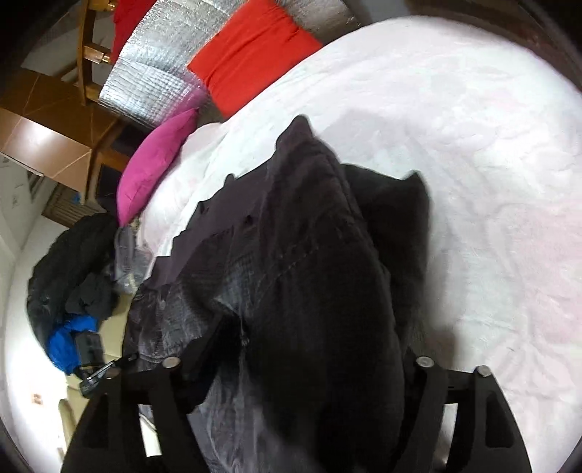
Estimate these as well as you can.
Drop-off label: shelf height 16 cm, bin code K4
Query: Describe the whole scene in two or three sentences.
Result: A large piece of dark fabric is bunched up in front of the camera, with black gripper parts at the bottom edge. Behind it is a bed with a pale quilted cover and red, silver and bright pink cushions. Brown furniture, a black item and something blue are on the left side.
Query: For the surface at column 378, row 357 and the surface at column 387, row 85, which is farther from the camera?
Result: surface at column 387, row 85
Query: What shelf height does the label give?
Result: The label gives a shelf height of 16 cm.
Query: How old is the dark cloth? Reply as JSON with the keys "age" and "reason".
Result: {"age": null, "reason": "The photo does not show how old the cloth is."}
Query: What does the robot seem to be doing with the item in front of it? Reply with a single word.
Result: Handling
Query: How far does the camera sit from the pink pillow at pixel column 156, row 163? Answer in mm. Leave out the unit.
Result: 490
